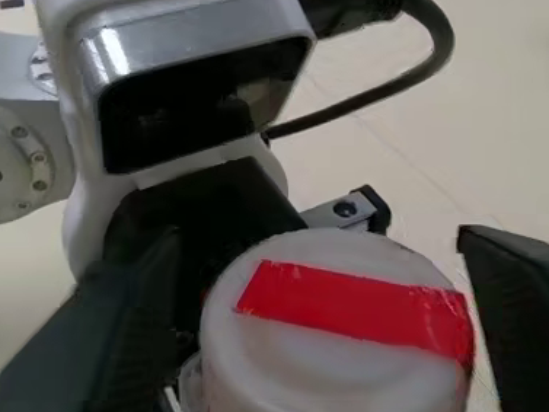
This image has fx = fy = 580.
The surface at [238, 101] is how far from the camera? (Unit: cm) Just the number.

11.0

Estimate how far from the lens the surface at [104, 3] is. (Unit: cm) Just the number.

9.0

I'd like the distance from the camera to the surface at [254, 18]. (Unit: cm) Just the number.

9.6

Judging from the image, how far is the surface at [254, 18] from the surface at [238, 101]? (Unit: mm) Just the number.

19

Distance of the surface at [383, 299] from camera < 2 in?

no

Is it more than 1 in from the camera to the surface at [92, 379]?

yes

